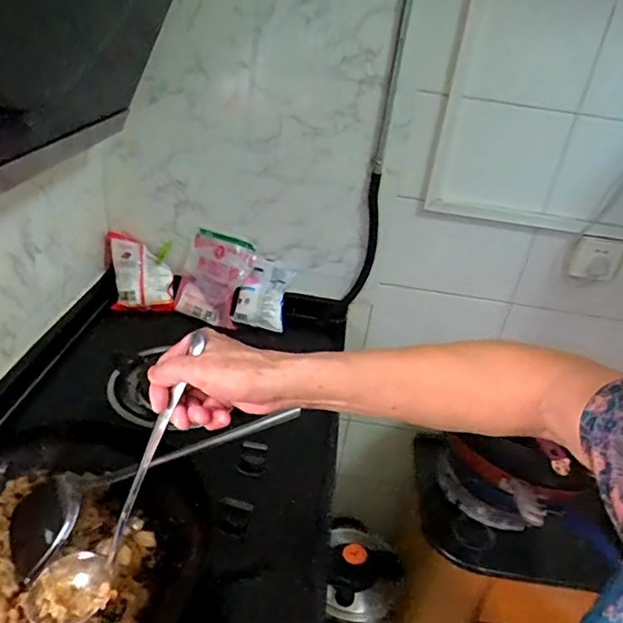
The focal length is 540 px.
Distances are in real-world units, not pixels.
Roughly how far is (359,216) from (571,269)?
1.655 ft

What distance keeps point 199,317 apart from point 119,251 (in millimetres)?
250

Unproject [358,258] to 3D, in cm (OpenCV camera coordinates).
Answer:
(11.6, -13.0, 133.5)

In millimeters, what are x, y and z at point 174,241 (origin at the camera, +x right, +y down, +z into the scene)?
(-339, -174, 1341)

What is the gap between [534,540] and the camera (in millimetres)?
1141

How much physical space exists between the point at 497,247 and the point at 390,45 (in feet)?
1.704

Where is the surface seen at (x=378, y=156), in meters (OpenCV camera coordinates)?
(0.154, -0.358, 1.249)

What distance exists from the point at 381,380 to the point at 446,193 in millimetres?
895

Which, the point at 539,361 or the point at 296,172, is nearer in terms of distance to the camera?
the point at 539,361

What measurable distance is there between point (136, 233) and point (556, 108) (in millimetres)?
1030

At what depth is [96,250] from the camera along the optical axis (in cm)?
132.1

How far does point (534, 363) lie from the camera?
0.436 meters

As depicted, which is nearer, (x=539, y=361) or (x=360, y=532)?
(x=539, y=361)

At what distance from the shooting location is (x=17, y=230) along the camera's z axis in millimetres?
929

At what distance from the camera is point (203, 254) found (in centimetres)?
130.6

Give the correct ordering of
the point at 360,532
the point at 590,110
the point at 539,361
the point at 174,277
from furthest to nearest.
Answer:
the point at 360,532 → the point at 174,277 → the point at 590,110 → the point at 539,361

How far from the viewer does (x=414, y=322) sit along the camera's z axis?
139.1 centimetres

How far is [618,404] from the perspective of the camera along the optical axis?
0.348m

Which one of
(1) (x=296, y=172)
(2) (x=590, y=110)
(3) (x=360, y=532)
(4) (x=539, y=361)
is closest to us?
(4) (x=539, y=361)

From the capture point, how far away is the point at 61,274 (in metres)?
1.136

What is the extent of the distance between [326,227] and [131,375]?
577 millimetres

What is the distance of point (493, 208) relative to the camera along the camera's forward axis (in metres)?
1.217

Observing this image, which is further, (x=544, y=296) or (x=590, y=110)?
(x=544, y=296)
